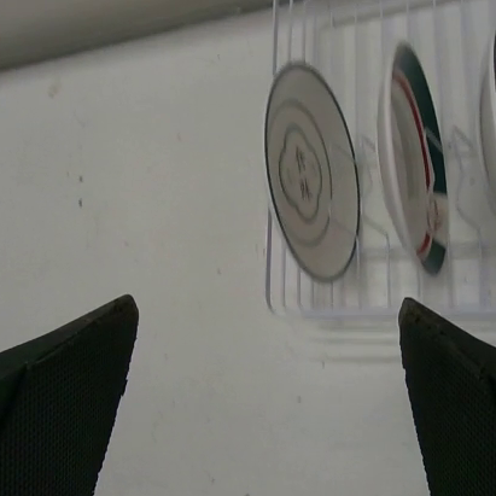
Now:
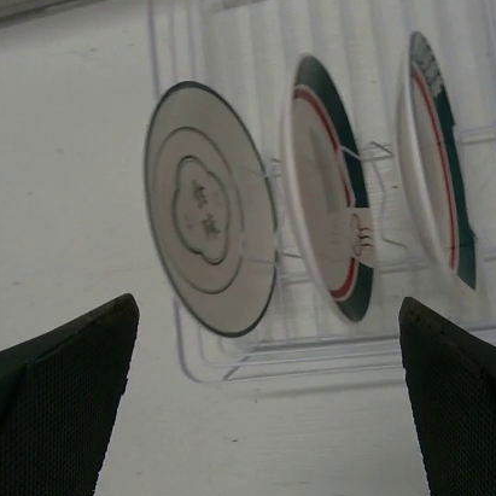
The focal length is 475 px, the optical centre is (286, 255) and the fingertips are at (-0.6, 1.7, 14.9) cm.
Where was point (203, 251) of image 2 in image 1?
[298, 207]
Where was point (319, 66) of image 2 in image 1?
[412, 55]
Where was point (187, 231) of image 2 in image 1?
[289, 186]
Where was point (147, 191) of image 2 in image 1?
[266, 143]
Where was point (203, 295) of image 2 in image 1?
[296, 241]
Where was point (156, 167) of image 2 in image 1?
[270, 123]
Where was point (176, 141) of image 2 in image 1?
[286, 111]
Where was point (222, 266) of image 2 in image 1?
[312, 225]
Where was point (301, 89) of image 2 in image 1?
[397, 72]
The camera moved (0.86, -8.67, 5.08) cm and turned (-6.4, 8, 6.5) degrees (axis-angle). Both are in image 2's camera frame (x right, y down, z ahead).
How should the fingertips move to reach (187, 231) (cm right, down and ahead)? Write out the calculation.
Same point in image 1: (289, 186)
Lens distortion: small
Corrected for the turn = (289, 186) rotated by (6.4, -8, -6.5) degrees = (210, 134)
Shift in y = 134 - 231 = -97 px
Pixels from centre = 134 - 255 = -121 px
Depth = (focal length * move down - pixels from centre * move ahead) / shift = (475 * (-8.67) - (-121) * 5.08) / (-97) = (-4118.25 - (-614.68)) / (-97) = -3503.57 / (-97) = 36.1 cm
Right of the camera = (x - centre x) * depth / focal length = (187 - 286) * 36.1 / 475 = -7.5 cm
Down from the camera = (y - centre y) * depth / focal length = (231 - 255) * 36.1 / 475 = -1.8 cm
Offset = (right, down, depth) - fingertips = (-7.5, -1.8, 36.1) - (-0.6, 1.7, 14.9) = (-6.9, -3.5, 21.2) cm
Would closing now pinch that exact spot? no
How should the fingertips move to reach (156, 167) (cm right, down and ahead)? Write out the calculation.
Same point in image 1: (270, 123)
Lens distortion: small
Corrected for the turn = (270, 123) rotated by (6.4, -8, -6.5) degrees = (182, 68)
Shift in y = 68 - 167 = -99 px
Pixels from centre = 68 - 255 = -187 px
Depth = (focal length * move down - pixels from centre * move ahead) / shift = (475 * (-8.67) - (-187) * 5.08) / (-99) = (-4118.25 - (-949.96)) / (-99) = -3168.29 / (-99) = 32.0 cm
Right of the camera = (x - centre x) * depth / focal length = (156 - 286) * 32.0 / 475 = -8.8 cm
Down from the camera = (y - centre y) * depth / focal length = (167 - 255) * 32.0 / 475 = -5.9 cm
Offset = (right, down, depth) - fingertips = (-8.8, -5.9, 32.0) - (-0.6, 1.7, 14.9) = (-8.2, -7.6, 17.1) cm
Would closing now pinch that exact spot? no
